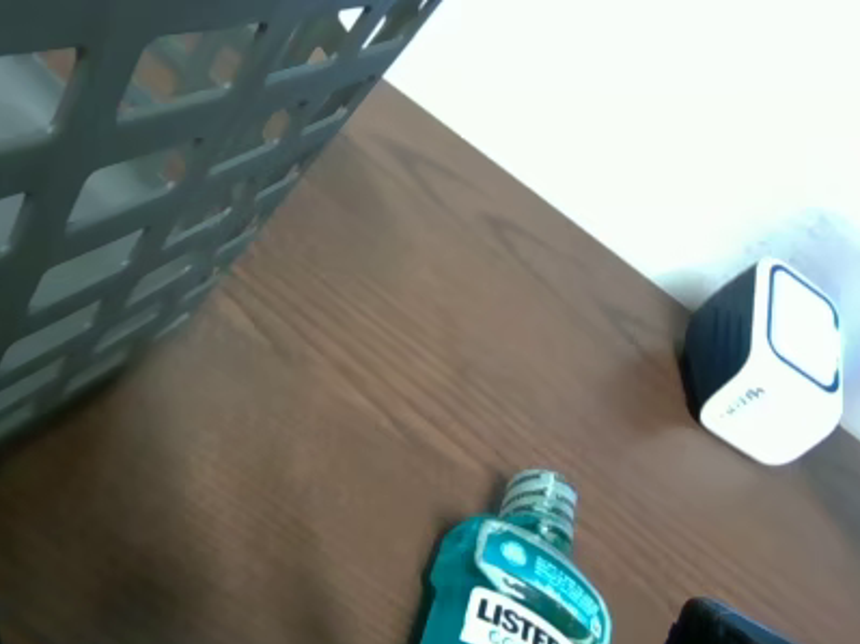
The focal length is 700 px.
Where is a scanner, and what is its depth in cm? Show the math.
Location: (766, 360)
Endpoints: (704, 301), (832, 429)
Apparent size = sqrt((832 - 704)**2 + (429 - 301)**2) = 181 px
Physical size ~ 12.3 cm
Depth = focal length * physical size / apparent size = 700 * 12.3 / 181 = 47.6 cm
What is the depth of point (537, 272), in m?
0.490
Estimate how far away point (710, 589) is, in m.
0.380
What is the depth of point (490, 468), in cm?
34.3
